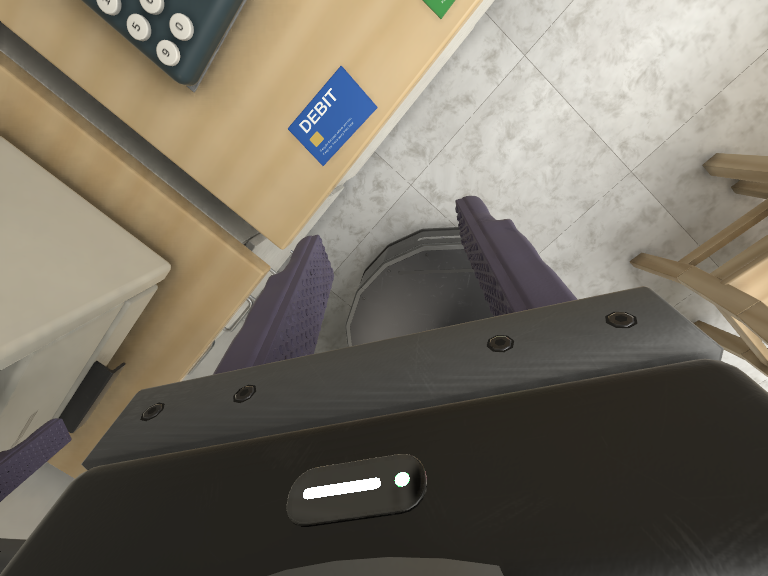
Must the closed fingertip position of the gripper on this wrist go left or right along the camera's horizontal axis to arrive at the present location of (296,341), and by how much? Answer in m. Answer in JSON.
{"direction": "left", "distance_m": 0.033}

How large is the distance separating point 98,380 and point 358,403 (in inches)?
22.10

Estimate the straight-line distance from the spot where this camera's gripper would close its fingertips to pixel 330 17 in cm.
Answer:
30.8

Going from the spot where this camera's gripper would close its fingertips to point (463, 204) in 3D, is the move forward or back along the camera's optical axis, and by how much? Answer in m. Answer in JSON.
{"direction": "back", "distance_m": 0.019}

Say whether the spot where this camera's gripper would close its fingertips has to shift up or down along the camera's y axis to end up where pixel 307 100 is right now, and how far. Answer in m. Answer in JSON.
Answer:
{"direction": "up", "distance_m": 0.175}

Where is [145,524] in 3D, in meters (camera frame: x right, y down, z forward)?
(-0.034, 0.034, 0.054)

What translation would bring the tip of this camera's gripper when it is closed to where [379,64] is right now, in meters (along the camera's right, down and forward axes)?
(-0.008, -0.202, 0.194)

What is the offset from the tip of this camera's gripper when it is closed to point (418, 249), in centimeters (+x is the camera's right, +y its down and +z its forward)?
(8.8, -7.8, 81.0)

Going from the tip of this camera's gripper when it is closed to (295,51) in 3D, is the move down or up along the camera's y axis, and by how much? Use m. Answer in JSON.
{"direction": "up", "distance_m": 0.216}

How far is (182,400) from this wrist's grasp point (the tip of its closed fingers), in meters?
0.125

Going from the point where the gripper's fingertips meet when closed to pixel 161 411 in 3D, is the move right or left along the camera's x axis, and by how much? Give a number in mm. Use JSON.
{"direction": "left", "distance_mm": 49}

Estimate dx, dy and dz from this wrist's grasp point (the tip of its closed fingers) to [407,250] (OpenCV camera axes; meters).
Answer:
(0.060, -0.077, 0.827)

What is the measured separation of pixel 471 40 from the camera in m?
1.018

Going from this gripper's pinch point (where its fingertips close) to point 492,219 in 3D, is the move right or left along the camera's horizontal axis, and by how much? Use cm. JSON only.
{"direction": "right", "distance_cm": 3.8}

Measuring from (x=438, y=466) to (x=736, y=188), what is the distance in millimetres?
1463

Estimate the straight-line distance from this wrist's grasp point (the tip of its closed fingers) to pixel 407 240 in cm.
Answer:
95.0

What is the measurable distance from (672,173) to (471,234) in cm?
129.0

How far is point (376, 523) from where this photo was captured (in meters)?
0.046

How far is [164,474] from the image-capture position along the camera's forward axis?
6.1 centimetres

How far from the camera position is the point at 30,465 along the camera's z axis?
0.295m
